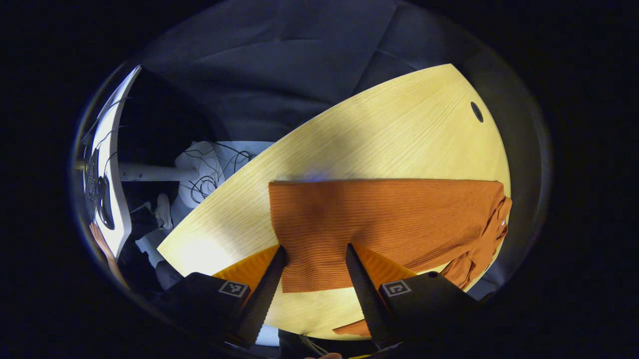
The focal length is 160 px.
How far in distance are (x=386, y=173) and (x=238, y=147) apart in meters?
0.929

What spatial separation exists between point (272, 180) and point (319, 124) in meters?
0.070

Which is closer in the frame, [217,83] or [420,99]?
[420,99]

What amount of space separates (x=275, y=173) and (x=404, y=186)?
124 millimetres

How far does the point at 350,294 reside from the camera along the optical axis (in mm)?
152

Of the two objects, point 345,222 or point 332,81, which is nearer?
point 345,222

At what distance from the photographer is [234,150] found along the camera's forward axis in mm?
856

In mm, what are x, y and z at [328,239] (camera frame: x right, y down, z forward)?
(10, 58, 136)

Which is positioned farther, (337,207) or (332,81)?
(332,81)

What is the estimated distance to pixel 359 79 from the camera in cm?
49.6

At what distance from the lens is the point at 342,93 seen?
2.063 ft

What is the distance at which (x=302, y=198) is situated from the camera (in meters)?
0.133

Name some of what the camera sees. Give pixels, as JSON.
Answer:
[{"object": "white desk", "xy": [113, 165]}]

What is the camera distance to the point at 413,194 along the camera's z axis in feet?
0.480

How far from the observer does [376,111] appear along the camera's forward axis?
0.143 meters

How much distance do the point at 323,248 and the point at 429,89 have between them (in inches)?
11.06

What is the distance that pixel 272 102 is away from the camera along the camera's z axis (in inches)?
27.57

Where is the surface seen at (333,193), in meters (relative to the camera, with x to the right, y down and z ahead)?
(0.014, 0.010, 0.136)
